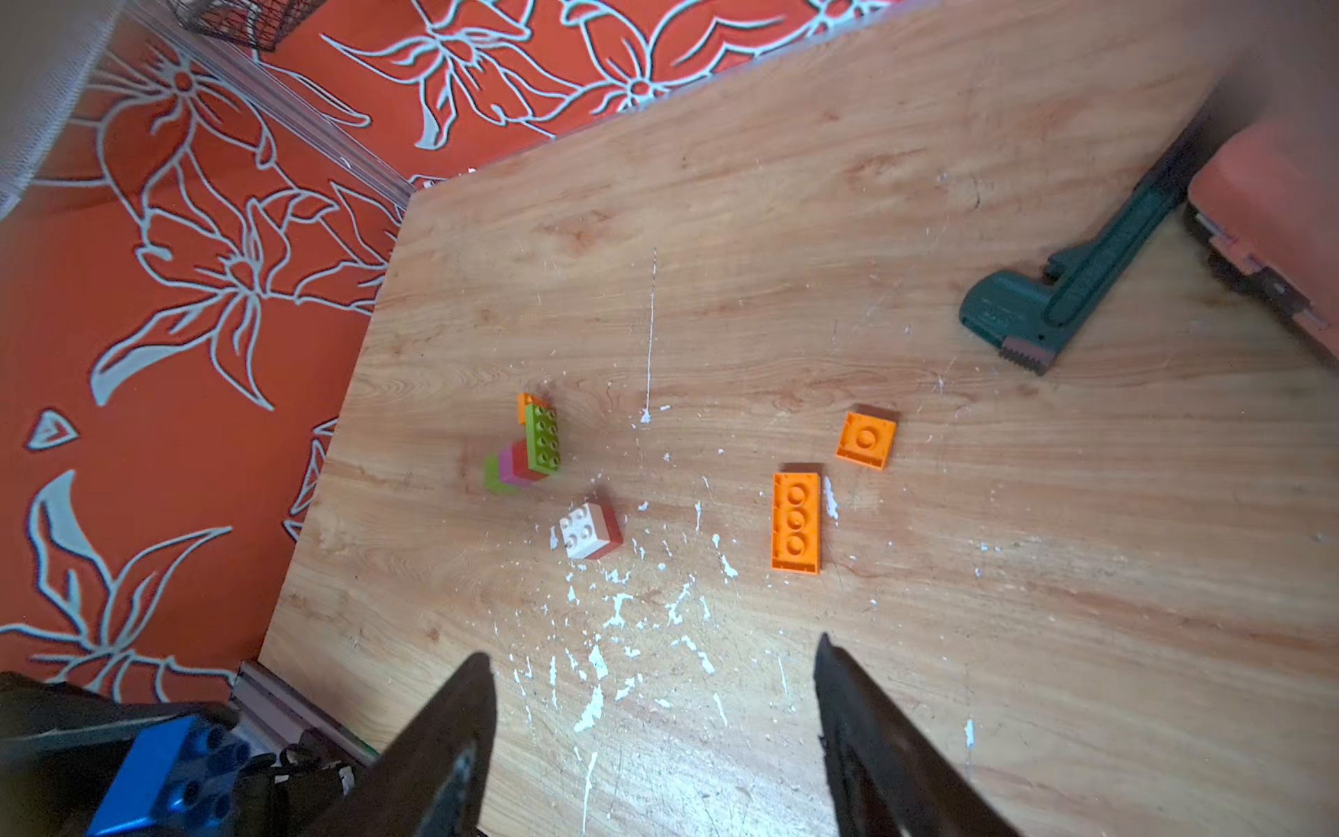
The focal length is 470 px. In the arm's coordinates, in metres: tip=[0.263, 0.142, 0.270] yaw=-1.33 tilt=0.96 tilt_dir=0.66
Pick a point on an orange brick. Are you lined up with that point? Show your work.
Orange brick: at (792, 486)
Spot straight below the gripper: (858, 633)
Error right in the picture ≈ -0.030 m
Error up in the picture ≈ 0.091 m
Picture right, in the arm's axes = (cos(yaw), sin(yaw)) = (cos(-1.33), sin(-1.33)) = (0.238, -0.971)
Picture up, in the arm's axes = (-sin(yaw), cos(yaw)) = (0.971, 0.238)
Move = error right * picture right + error up * picture up = -0.030 * (0.238, -0.971) + 0.091 * (0.971, 0.238) = (0.081, 0.051) m
Target = tip + move = (0.263, 0.142) + (0.081, 0.051) = (0.344, 0.193) m
Length of the move = sqrt(0.081^2 + 0.051^2) = 0.096 m
Lined up (within 0.02 m)? 0.096 >= 0.02, so no
